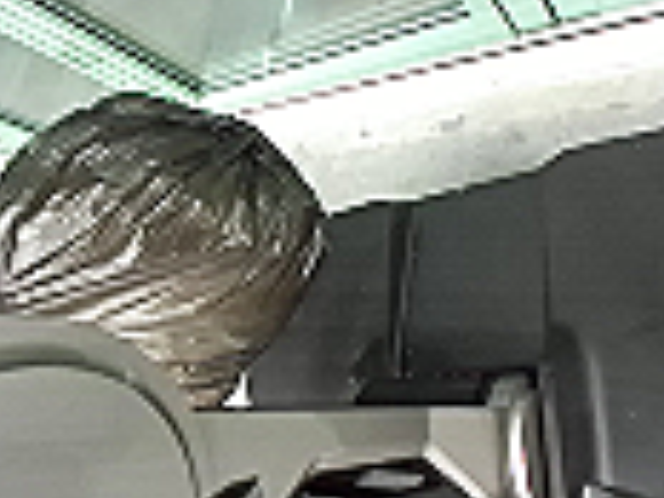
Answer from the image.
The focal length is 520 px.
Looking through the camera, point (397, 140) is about 101 cm away.
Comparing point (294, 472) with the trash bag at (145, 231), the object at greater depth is the trash bag at (145, 231).
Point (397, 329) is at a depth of 58 cm.
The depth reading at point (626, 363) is 42 cm.
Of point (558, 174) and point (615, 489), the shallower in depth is point (615, 489).
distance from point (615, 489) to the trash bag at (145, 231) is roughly 38 cm
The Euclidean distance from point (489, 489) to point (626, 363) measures 16 cm.
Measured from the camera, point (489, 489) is 36 cm away.
